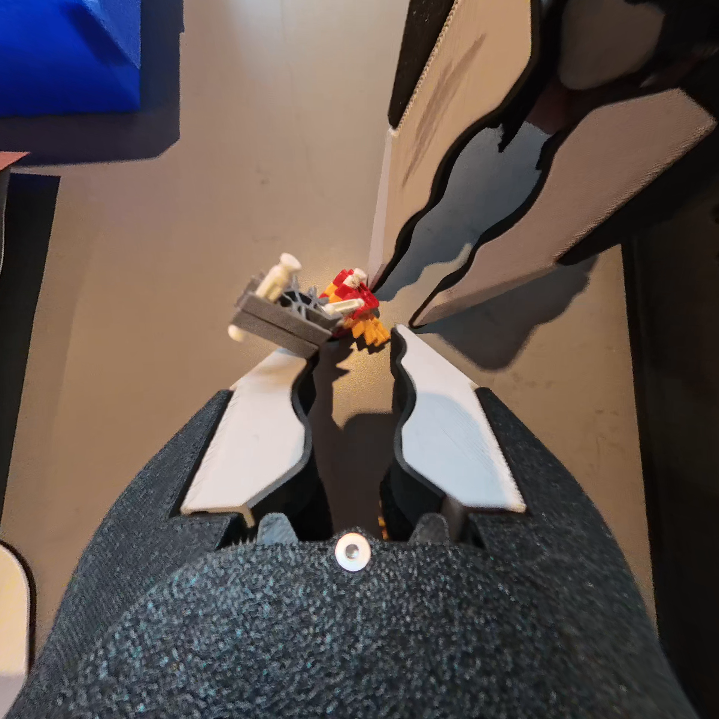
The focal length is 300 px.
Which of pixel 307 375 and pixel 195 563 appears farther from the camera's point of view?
pixel 307 375

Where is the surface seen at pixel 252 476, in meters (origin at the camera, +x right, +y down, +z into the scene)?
(-0.024, 0.026, 0.068)

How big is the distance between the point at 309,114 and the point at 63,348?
17.9 centimetres

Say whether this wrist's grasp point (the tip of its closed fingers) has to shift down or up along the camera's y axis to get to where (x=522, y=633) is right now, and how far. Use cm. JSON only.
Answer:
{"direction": "down", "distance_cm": 5.4}

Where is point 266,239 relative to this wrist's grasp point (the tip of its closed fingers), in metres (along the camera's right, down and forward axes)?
(-0.050, -0.048, 0.008)

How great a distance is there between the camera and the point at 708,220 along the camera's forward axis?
0.457 feet

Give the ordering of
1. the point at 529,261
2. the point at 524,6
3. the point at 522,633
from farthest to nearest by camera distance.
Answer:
the point at 529,261
the point at 524,6
the point at 522,633

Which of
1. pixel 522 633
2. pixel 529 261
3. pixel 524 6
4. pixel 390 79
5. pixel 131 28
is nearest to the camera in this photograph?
pixel 522 633

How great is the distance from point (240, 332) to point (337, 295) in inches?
1.90

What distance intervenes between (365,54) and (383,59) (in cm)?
1.1

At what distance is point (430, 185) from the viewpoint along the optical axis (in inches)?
4.00

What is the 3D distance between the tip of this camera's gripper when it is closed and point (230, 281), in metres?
0.07

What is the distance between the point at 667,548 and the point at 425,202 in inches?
7.40

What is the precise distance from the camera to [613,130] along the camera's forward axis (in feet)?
0.25

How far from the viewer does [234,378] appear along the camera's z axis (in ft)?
0.50

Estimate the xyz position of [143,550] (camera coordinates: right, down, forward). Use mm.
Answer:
(-40, 35, 55)

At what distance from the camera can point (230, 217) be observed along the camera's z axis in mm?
161

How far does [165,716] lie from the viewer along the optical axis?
3.6 centimetres

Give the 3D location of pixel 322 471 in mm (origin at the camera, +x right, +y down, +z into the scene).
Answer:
(-18, 55, 149)

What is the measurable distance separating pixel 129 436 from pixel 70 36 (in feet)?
0.57

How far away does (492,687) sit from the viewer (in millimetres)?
38

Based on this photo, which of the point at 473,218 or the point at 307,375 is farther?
the point at 473,218

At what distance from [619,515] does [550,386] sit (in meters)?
0.07

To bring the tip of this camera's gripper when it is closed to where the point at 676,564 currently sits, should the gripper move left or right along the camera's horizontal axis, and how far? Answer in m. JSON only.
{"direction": "right", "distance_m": 0.142}

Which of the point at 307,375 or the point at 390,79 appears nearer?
the point at 307,375

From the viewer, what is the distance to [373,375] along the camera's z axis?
153 mm

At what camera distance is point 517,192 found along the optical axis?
162mm
